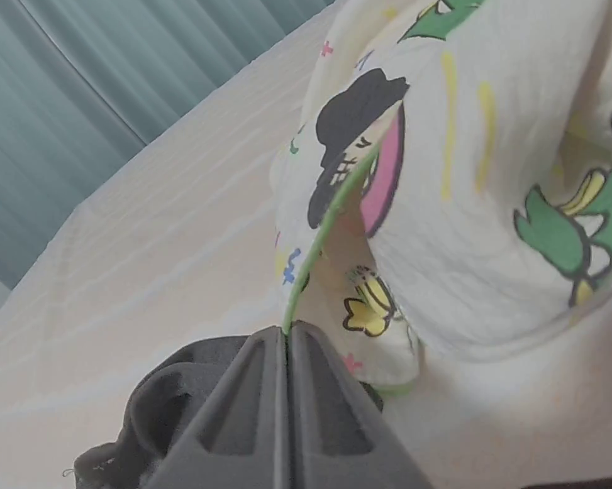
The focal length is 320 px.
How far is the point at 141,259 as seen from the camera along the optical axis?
29.2cm

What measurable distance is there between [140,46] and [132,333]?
52.00 inches

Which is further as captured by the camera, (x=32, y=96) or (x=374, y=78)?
(x=32, y=96)

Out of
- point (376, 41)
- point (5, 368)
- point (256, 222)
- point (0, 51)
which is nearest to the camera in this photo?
point (376, 41)

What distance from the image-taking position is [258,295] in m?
0.16

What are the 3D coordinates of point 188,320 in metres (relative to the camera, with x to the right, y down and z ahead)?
(-0.065, 0.045, 0.181)

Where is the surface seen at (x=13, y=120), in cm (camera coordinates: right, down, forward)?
(-144.5, -52.4, 115.4)

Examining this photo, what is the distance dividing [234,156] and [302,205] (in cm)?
26.5

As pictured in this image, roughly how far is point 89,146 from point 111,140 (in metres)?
0.13

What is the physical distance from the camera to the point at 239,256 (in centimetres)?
19.4

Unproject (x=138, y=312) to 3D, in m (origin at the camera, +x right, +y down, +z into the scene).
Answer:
(-0.120, 0.054, 0.224)

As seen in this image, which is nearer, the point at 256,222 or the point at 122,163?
the point at 256,222

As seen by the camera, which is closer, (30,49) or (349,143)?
(349,143)

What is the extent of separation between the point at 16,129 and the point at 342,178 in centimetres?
188.7

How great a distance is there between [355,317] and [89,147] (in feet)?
5.44

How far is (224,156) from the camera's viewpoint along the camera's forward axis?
349mm

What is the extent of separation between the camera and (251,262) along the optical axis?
0.598 ft

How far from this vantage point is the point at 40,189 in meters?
1.42

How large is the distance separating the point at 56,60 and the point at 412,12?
5.243 ft

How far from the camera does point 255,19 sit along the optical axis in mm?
1065

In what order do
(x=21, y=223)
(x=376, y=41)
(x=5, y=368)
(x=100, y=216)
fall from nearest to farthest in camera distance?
1. (x=376, y=41)
2. (x=5, y=368)
3. (x=100, y=216)
4. (x=21, y=223)

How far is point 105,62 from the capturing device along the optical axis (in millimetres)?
1069

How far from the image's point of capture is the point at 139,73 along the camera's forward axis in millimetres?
1128
